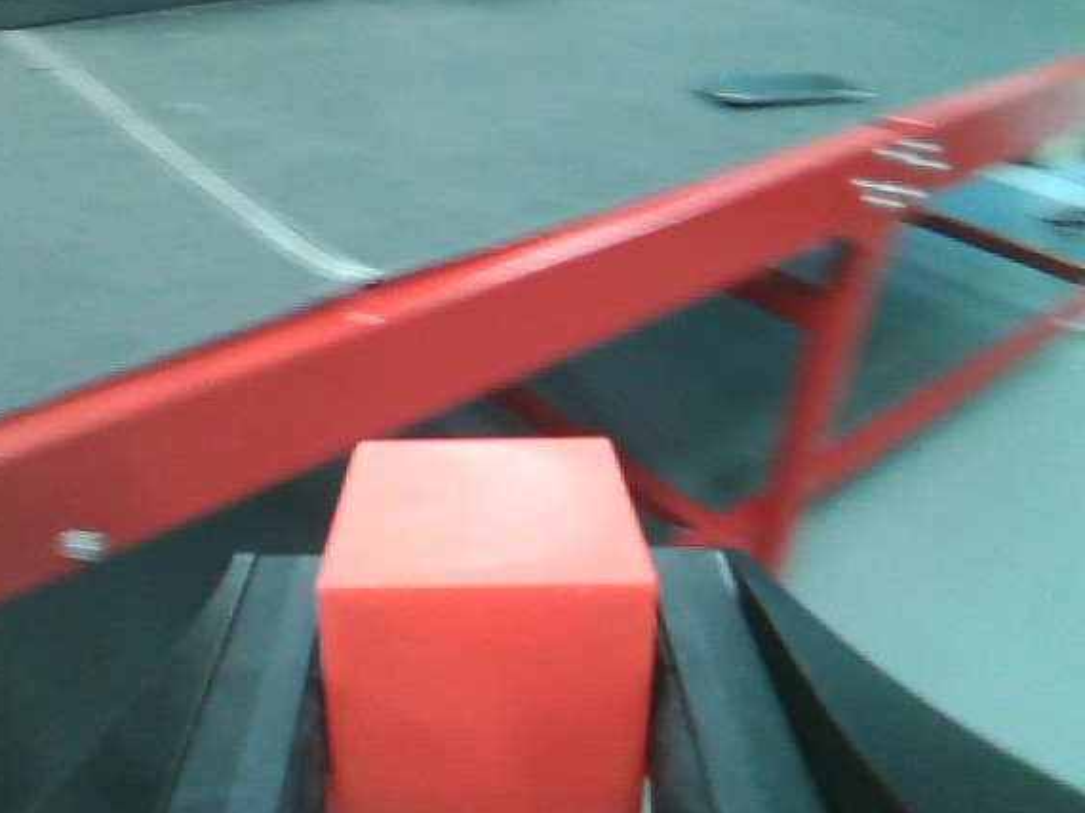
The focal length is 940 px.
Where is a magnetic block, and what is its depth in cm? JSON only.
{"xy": [488, 634], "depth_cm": 9.5}
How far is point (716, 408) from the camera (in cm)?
173.8
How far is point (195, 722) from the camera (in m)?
0.082
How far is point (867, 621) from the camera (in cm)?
130.4
